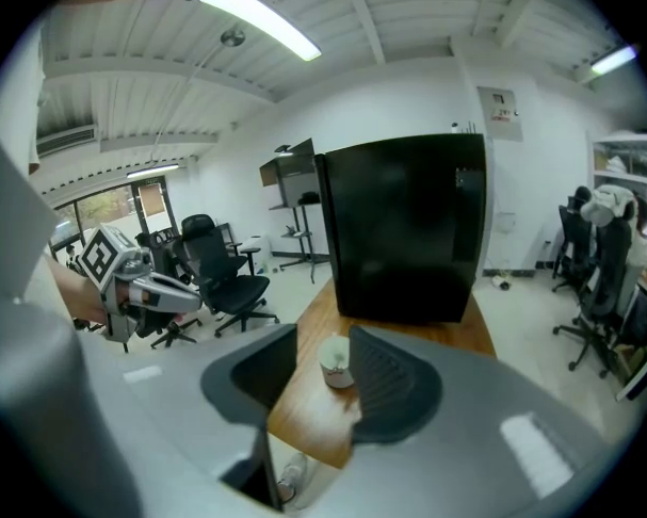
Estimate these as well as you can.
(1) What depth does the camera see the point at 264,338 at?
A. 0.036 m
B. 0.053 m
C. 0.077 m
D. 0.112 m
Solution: C
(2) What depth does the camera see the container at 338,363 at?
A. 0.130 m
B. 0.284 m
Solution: B
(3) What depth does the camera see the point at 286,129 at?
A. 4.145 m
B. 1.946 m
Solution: B
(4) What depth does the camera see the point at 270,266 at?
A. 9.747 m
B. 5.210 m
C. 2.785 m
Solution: C
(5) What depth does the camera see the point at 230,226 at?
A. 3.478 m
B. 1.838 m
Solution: A
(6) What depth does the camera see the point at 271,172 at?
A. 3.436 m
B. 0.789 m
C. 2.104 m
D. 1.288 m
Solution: C
